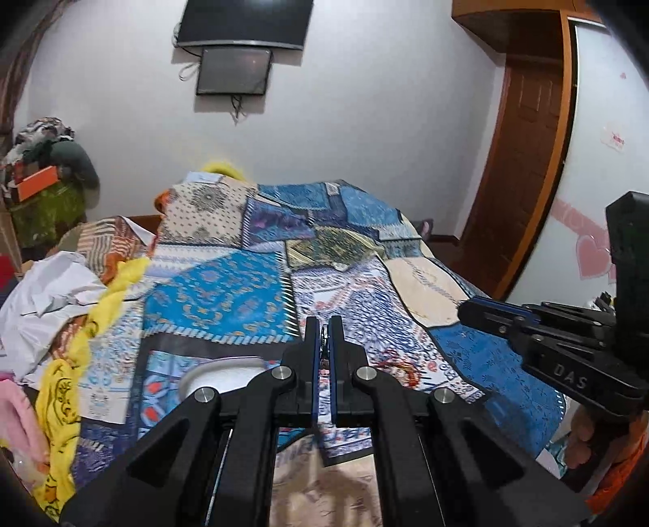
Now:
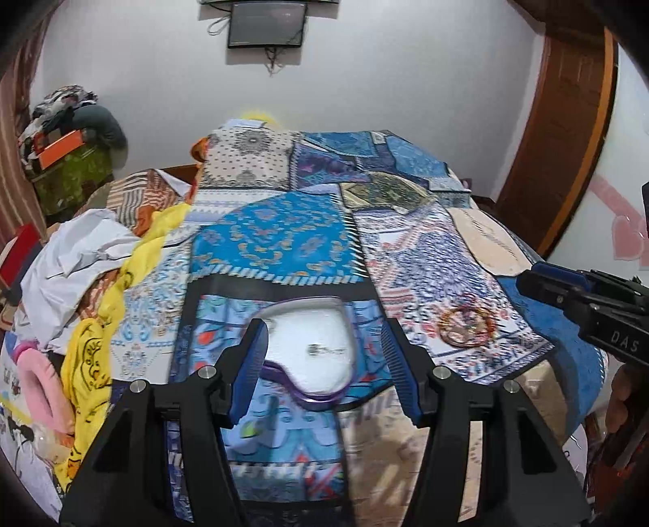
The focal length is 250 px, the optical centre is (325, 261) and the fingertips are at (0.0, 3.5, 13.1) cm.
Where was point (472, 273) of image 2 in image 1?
[401, 327]
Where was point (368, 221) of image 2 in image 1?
[304, 281]
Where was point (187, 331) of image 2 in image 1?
[139, 381]
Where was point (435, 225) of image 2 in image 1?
[367, 282]
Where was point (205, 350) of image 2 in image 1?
[153, 398]
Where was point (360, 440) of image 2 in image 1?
[278, 480]
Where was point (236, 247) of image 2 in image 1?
[181, 308]
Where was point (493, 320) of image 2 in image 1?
[417, 374]
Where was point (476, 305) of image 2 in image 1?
[398, 361]
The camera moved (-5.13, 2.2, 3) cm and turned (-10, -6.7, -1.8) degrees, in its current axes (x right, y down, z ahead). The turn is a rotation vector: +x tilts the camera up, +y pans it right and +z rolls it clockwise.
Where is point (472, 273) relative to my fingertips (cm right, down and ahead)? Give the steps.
Match in image 1: (401, 327)
Lens distortion: too large to triangulate
Estimated depth ≈ 27.1 cm
Right of the camera ≈ 18.3 cm
Down from the camera ≈ 1.4 cm
Offset = (right, down, depth) - fingertips = (18.3, 1.4, 27.1) - (0.0, 3.5, 13.1) = (18.3, -2.1, 14.0) cm
Between the fingers? no
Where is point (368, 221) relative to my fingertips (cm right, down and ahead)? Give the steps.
Match in image 1: (304, 281)
Lens distortion: small
Corrected for the turn = (304, 281) rotated by (10, 6.7, 1.8) degrees = (333, 237)
Parallax in x = 333 - 368 = -35 px
Pixels from centre = 333 - 325 = 8 px
Depth = (focal length · move right - pixels from centre · move ahead) / parallax = (250 · (-5.13) - 8 · 3) / (-35) = (-1282.5 - 24) / (-35) = -1306.5 / (-35) = 37.3 cm
Right of the camera = (x - centre x) · depth / focal length = (368 - 325) · 37.3 / 250 = 6.4 cm
Down from the camera = (y - centre y) · depth / focal length = (221 - 261) · 37.3 / 250 = -6.0 cm
Offset = (right, down, depth) - fingertips = (6.4, -6.0, 37.3) - (0.0, 3.5, 13.1) = (6.4, -9.5, 24.2) cm
Between the fingers? no
